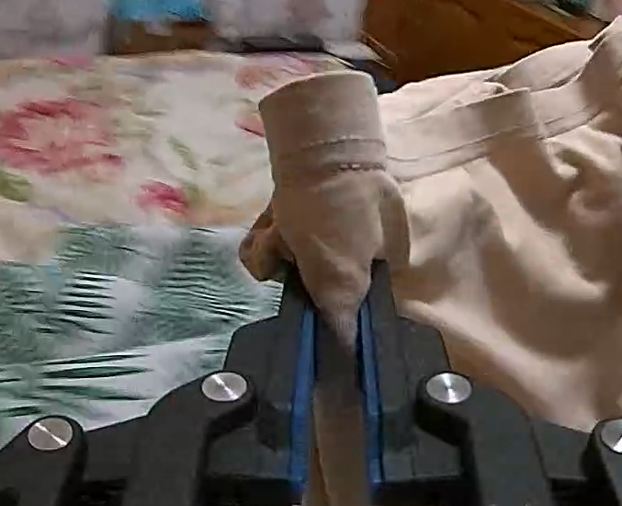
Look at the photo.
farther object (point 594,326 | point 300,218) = point 594,326
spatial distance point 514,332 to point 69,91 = 118.7 centimetres
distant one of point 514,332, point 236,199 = point 236,199
